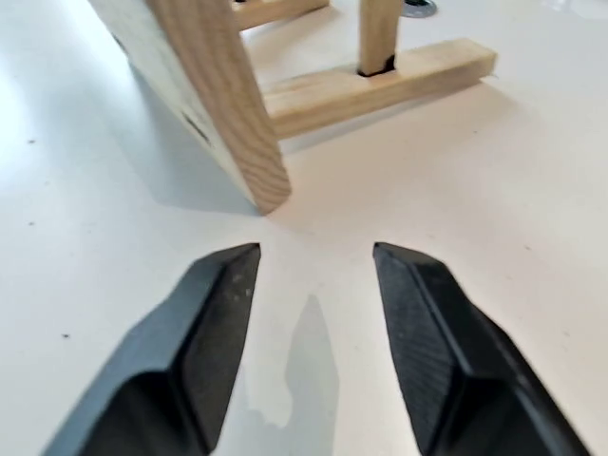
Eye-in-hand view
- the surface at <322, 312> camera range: 0.139 meters.
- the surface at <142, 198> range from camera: 0.178 meters.
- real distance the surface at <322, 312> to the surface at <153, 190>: 0.131 meters.
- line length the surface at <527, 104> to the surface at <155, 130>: 0.284 meters.
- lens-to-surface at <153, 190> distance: 0.182 meters.
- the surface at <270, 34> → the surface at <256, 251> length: 0.280 meters.
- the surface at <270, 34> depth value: 0.288 meters.
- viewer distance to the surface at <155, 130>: 0.212 meters.
